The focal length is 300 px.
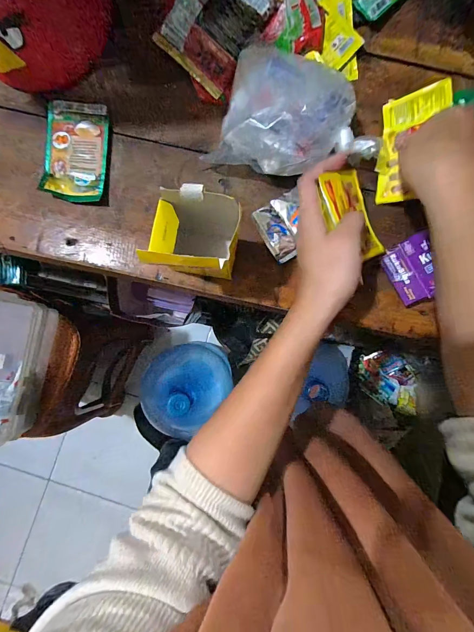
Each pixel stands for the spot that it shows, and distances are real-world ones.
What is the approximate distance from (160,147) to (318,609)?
0.388m

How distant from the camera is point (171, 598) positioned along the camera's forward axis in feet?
0.634

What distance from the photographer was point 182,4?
0.288 meters

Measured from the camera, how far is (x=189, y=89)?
32.0 cm

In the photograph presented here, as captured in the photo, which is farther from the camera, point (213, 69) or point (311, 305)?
point (213, 69)

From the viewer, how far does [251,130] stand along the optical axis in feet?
0.882

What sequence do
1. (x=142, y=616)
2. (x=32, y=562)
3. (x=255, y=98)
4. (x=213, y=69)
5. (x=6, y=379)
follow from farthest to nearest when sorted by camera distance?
(x=32, y=562), (x=6, y=379), (x=213, y=69), (x=255, y=98), (x=142, y=616)

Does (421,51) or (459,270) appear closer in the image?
(459,270)

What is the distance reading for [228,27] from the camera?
29.0cm

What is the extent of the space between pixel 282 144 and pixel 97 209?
194mm

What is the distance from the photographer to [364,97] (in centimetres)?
32.3

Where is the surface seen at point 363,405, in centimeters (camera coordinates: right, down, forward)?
(44.9, 31.7, 107.6)

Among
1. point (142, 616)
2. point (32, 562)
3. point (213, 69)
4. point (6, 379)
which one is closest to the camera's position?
point (142, 616)

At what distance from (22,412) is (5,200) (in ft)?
1.502

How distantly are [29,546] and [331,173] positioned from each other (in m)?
1.649

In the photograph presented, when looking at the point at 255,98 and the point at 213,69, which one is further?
the point at 213,69

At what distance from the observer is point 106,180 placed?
1.019 feet

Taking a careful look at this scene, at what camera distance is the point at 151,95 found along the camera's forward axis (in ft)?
1.053

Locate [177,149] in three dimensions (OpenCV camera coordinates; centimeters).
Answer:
(-6.3, -17.5, 31.7)

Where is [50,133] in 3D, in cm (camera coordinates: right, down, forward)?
(-19.2, -18.8, 31.1)

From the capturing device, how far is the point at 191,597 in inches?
7.87

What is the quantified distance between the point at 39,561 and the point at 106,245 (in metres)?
1.507

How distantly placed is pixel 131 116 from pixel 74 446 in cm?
126.0
